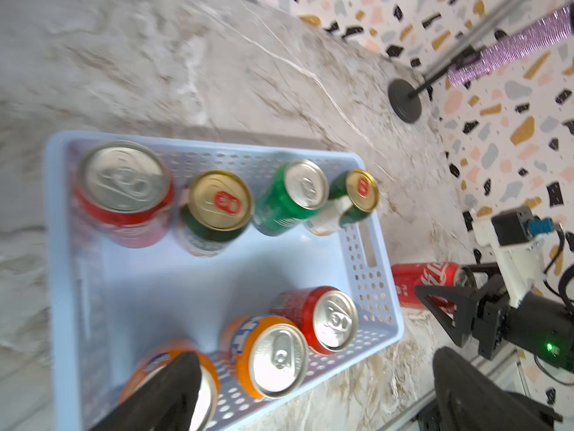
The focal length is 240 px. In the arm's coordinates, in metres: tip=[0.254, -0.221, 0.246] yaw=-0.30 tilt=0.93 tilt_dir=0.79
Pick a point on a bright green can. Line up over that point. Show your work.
Bright green can: at (295, 196)
Going straight down, the gripper lands at: (210, 329)
Gap right in the image ≈ 0.047 m
Gap up in the image ≈ 0.123 m
Image right, in the arm's axes = (cos(yaw), sin(yaw)) = (cos(-0.30), sin(-0.30)) = (0.955, -0.296)
Image up, in the arm's axes = (-sin(yaw), cos(yaw)) = (0.296, 0.955)
Move = gap right · image right + gap up · image up = 0.047 · (0.955, -0.296) + 0.123 · (0.296, 0.955) = (0.081, 0.104) m
Goal = tip + move = (0.254, -0.221) + (0.081, 0.104) = (0.335, -0.117) m
Distance to move = √(0.081² + 0.104²) = 0.132 m
Already lined up (within 0.02 m)? 0.132 ≥ 0.02, so no
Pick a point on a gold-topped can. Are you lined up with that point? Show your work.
Gold-topped can: at (354, 192)
Going straight down, the gripper lands at: (210, 329)
Gap right in the image ≈ 0.126 m
Gap up in the image ≈ 0.147 m
Image right, in the arm's axes = (cos(yaw), sin(yaw)) = (cos(-0.30), sin(-0.30)) = (0.955, -0.296)
Image up, in the arm's axes = (-sin(yaw), cos(yaw)) = (0.296, 0.955)
Move = gap right · image right + gap up · image up = 0.126 · (0.955, -0.296) + 0.147 · (0.296, 0.955) = (0.164, 0.103) m
Goal = tip + move = (0.254, -0.221) + (0.164, 0.103) = (0.418, -0.118) m
Distance to move = √(0.164² + 0.103²) = 0.194 m
Lined up (within 0.02 m)? 0.194 ≥ 0.02, so no
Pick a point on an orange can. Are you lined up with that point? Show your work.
Orange can: at (263, 346)
Going straight down, the gripper lands at: (210, 329)
Gap right in the image ≈ 0.023 m
Gap up in the image ≈ -0.007 m
Image right, in the arm's axes = (cos(yaw), sin(yaw)) = (cos(-0.30), sin(-0.30)) = (0.955, -0.296)
Image up, in the arm's axes = (-sin(yaw), cos(yaw)) = (0.296, 0.955)
Move = gap right · image right + gap up · image up = 0.023 · (0.955, -0.296) + (-0.007) · (0.296, 0.955) = (0.020, -0.013) m
Goal = tip + move = (0.254, -0.221) + (0.020, -0.013) = (0.274, -0.234) m
Distance to move = √(0.020² + (-0.013)²) = 0.024 m
Lined up (within 0.02 m)? 0.024 ≥ 0.02, so no
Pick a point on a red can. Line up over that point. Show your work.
Red can: at (122, 184)
Going straight down, the gripper lands at: (210, 329)
Gap right in the image ≈ -0.093 m
Gap up in the image ≈ 0.100 m
Image right, in the arm's axes = (cos(yaw), sin(yaw)) = (cos(-0.30), sin(-0.30)) = (0.955, -0.296)
Image up, in the arm's axes = (-sin(yaw), cos(yaw)) = (0.296, 0.955)
Move = gap right · image right + gap up · image up = -0.093 · (0.955, -0.296) + 0.100 · (0.296, 0.955) = (-0.059, 0.123) m
Goal = tip + move = (0.254, -0.221) + (-0.059, 0.123) = (0.195, -0.098) m
Distance to move = √((-0.059)² + 0.123²) = 0.136 m
Already lined up (within 0.02 m)? 0.136 ≥ 0.02, so no
